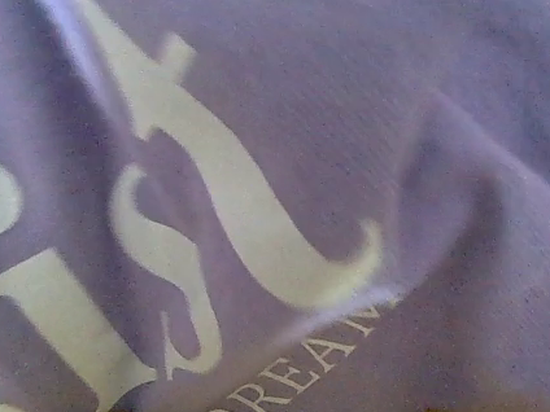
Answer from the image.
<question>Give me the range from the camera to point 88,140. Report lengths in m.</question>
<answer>0.084 m</answer>
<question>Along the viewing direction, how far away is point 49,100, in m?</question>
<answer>0.083 m</answer>
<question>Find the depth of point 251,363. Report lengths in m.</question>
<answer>0.084 m</answer>
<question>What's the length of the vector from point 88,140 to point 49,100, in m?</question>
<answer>0.009 m</answer>
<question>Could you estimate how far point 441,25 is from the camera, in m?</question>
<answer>0.078 m</answer>
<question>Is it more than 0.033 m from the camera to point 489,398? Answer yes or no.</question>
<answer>yes</answer>
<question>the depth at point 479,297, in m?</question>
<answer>0.076 m</answer>
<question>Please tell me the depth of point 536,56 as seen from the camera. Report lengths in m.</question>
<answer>0.077 m</answer>
